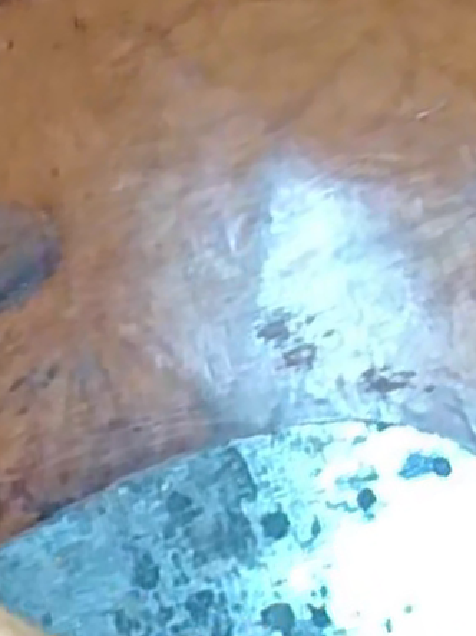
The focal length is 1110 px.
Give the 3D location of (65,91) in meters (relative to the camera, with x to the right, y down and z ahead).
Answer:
(-0.076, -0.099, 0.481)

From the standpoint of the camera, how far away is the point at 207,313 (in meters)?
0.450

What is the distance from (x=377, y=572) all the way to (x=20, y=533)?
13.4 cm

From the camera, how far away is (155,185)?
1.536 feet

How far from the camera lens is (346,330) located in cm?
45.1

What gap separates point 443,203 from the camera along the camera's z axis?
47.0 cm

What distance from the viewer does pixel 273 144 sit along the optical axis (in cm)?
47.8

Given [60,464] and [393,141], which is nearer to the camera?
[60,464]

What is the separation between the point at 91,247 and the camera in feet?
1.506

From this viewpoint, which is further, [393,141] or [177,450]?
[393,141]

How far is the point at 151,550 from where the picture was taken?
42.0cm

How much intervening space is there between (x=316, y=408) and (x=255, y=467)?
34 mm

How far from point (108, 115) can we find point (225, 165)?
56 mm

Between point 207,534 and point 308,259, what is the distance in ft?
0.392

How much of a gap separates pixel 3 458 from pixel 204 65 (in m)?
0.192

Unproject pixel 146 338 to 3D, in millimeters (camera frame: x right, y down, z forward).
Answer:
(-37, 8, 446)

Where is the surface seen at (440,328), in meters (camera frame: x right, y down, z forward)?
(0.080, 0.004, 0.450)

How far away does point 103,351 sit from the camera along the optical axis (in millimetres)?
443

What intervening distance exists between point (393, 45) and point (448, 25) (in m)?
0.026

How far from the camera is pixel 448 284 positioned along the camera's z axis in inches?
17.97
